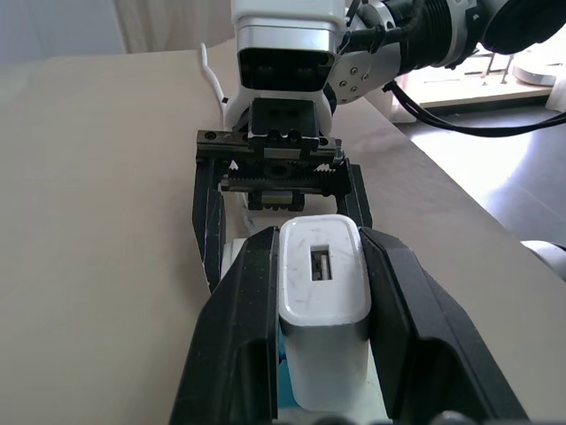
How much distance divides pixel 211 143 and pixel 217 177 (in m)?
0.017

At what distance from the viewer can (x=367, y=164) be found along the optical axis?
0.921 feet

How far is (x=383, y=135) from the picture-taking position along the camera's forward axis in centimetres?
31.7

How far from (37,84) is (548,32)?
55.9 centimetres

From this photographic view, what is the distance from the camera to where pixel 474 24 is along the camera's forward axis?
0.256m

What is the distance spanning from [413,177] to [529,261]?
0.316 ft

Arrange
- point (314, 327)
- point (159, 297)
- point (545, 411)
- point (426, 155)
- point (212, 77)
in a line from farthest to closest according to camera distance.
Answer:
point (212, 77)
point (426, 155)
point (159, 297)
point (545, 411)
point (314, 327)

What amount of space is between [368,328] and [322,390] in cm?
2.8

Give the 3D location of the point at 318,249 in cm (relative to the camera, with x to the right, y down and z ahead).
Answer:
(0.9, 1.0, 9.3)

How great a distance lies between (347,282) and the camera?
8.3 cm

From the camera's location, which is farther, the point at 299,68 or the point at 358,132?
the point at 358,132

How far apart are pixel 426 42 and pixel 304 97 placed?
0.154m

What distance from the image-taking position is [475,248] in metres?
0.206

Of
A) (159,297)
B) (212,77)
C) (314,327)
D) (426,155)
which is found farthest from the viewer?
(212,77)

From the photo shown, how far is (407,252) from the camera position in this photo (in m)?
0.079

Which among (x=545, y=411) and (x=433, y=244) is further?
(x=433, y=244)

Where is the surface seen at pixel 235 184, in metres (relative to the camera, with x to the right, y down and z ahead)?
(-0.026, -0.015, 0.188)

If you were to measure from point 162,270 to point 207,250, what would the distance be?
0.063 meters

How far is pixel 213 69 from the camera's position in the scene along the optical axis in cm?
46.6

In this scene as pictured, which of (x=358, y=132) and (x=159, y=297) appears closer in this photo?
(x=159, y=297)

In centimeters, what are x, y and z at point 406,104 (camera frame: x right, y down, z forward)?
(10.7, -9.4, 30.2)

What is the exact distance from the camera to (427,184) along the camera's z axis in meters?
0.256

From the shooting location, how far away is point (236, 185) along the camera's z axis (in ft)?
0.620
